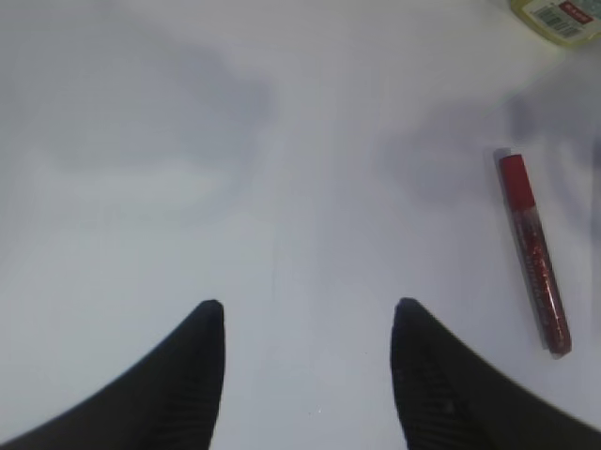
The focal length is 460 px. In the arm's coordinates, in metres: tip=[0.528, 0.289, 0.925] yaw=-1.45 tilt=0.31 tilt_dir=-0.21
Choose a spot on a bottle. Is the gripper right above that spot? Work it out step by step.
Bottle: at (570, 22)
Where the gripper would land: (278, 243)
Gap right in the picture ≈ 0.159 m
Gap up in the picture ≈ 0.127 m
Picture right, in the arm's axes = (cos(yaw), sin(yaw)) = (cos(-1.45), sin(-1.45)) = (0.121, -0.993)
Picture up, in the arm's axes = (-sin(yaw), cos(yaw)) = (0.993, 0.121)
Move = gap right × picture right + gap up × picture up = 0.159 × (0.121, -0.993) + 0.127 × (0.993, 0.121) = (0.145, -0.143) m
New position = tip + move = (0.528, 0.289) + (0.145, -0.143) = (0.673, 0.146) m
Distance to move = √(0.145² + (-0.143)²) = 0.204 m
Lined up (within 0.02 m)? 0.204 ≥ 0.02, so no
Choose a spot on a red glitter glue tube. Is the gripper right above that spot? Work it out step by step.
Red glitter glue tube: at (518, 191)
Where the gripper would land: (278, 243)
Gap right in the picture ≈ 0.141 m
Gap up in the picture ≈ 0.032 m
Picture right, in the arm's axes = (cos(yaw), sin(yaw)) = (cos(-1.45), sin(-1.45)) = (0.121, -0.993)
Picture up, in the arm's axes = (-sin(yaw), cos(yaw)) = (0.993, 0.121)
Move = gap right × picture right + gap up × picture up = 0.141 × (0.121, -0.993) + 0.032 × (0.993, 0.121) = (0.049, -0.136) m
New position = tip + move = (0.528, 0.289) + (0.049, -0.136) = (0.577, 0.153) m
Distance to move = √(0.049² + (-0.136)²) = 0.145 m
Lined up (within 0.02 m)? 0.145 ≥ 0.02, so no
